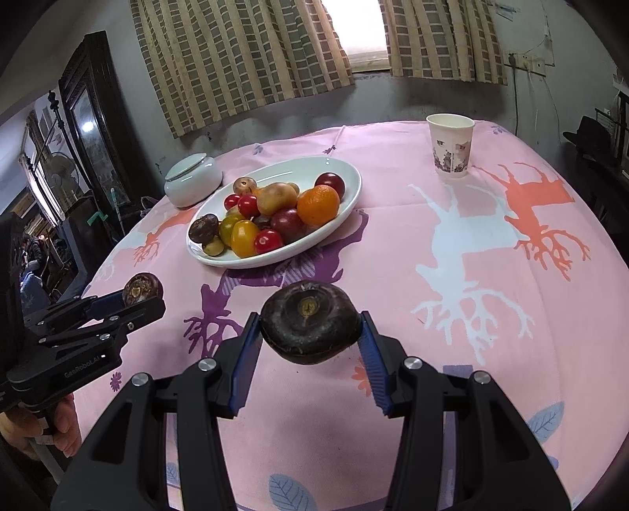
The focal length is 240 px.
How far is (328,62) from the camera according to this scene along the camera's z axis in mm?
682

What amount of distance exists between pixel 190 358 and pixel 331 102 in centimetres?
102.2

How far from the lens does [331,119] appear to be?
0.921m

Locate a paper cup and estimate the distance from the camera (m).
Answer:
(450, 145), 0.260 m

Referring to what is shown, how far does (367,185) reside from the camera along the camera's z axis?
0.333 m

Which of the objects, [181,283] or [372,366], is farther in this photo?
[181,283]

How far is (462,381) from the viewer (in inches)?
2.72

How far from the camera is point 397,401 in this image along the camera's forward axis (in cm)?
6.4

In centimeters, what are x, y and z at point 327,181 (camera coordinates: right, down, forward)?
(1.9, -9.4, 29.1)

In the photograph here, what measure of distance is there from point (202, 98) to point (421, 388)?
1220 millimetres

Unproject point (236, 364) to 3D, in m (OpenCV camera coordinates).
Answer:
(-0.027, 0.039, 0.079)

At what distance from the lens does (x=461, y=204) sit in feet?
0.823

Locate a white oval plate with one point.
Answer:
[348, 194]

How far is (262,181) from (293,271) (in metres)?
0.225

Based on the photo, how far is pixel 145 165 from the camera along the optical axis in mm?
1209

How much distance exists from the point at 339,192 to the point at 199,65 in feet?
3.466

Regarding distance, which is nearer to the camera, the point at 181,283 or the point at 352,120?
the point at 181,283

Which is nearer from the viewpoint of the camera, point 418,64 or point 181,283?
point 181,283

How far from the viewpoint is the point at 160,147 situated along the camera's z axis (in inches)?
45.30

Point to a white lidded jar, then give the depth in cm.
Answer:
(193, 179), 43.7 cm
